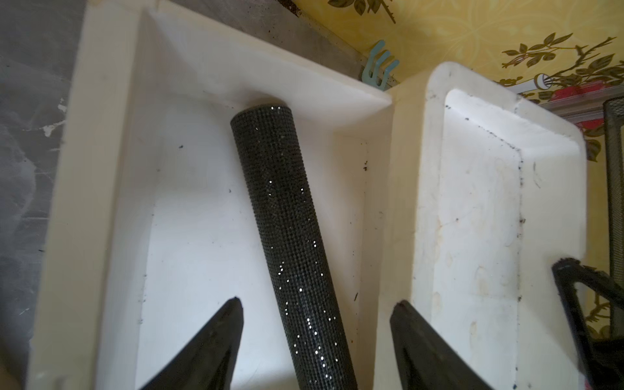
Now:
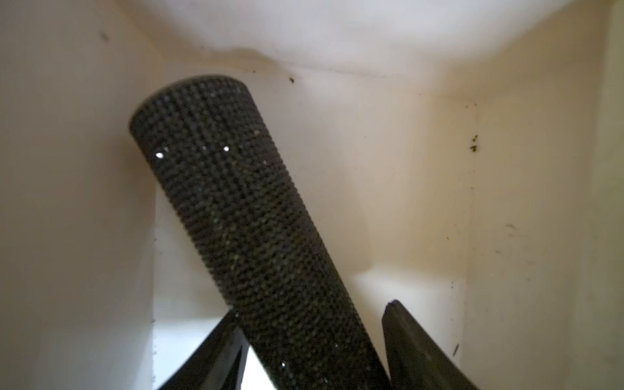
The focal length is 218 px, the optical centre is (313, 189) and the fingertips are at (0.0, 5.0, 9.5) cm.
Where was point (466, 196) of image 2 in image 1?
[361, 196]
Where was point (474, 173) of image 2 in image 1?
[366, 183]
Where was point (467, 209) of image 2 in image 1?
[360, 207]
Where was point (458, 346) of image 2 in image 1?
[357, 294]
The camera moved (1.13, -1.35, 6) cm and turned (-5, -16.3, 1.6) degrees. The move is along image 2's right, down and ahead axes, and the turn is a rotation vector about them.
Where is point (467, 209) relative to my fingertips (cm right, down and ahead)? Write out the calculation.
Same point in image 1: (360, 207)
Lens distortion: small
Without the rotation = (360, 207) rotated by (5, 16.3, -1.6) degrees = (431, 186)
Disparity in x = 431 - 467 = -36 px
Pixels from centre = 431 - 313 = 118 px
Depth = (focal length * move right - pixels from centre * move ahead) / disparity = (218 * 1.13 - 118 * 6) / (-36) = (246.34 - 708) / (-36) = -461.66 / (-36) = 12.8 cm
Right of the camera = (x - centre x) * depth / focal length = (467 - 313) * 12.8 / 218 = 9.0 cm
Down from the camera = (y - centre y) * depth / focal length = (209 - 189) * 12.8 / 218 = 1.2 cm
From the fingertips = (right, down, depth) - fingertips = (9.0, 1.2, 12.8) - (0.0, 5.0, 9.5) = (9.0, -3.8, 3.3) cm
Between the fingers? no
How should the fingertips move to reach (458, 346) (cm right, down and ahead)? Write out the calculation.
Same point in image 1: (357, 294)
Lens distortion: small
Without the rotation = (357, 294) rotated by (5, 16.3, -1.6) degrees = (427, 279)
Disparity in y = 279 - 346 = -67 px
Pixels from centre = 279 - 189 = 90 px
Depth = (focal length * move down - pixels from centre * move ahead) / disparity = (218 * (-1.35) - 90 * 6) / (-67) = (-294.3 - 540) / (-67) = -834.3 / (-67) = 12.5 cm
Right of the camera ~ 8.4 cm
Down from the camera ~ 8.5 cm
From the fingertips = (right, down, depth) - fingertips = (8.4, 8.5, 12.5) - (0.0, 5.0, 9.5) = (8.4, 3.5, 3.0) cm
Between the fingers? no
